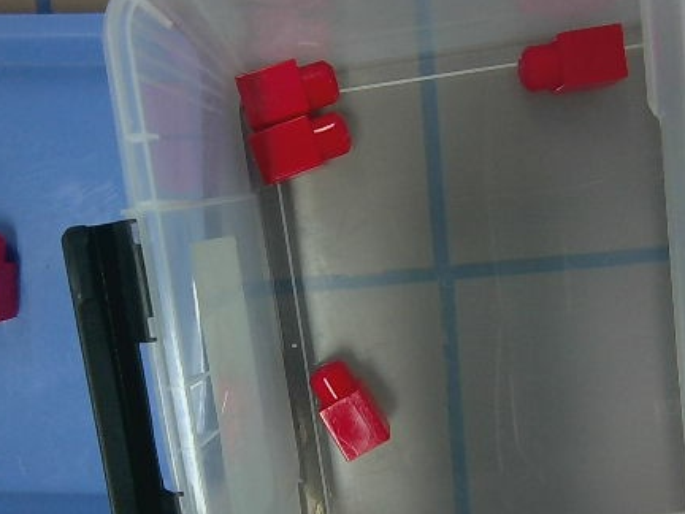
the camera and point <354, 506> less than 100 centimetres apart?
yes
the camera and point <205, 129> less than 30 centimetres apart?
no
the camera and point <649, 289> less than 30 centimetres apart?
no
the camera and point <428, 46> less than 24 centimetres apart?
no
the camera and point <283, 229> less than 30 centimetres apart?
no
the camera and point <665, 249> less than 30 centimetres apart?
no
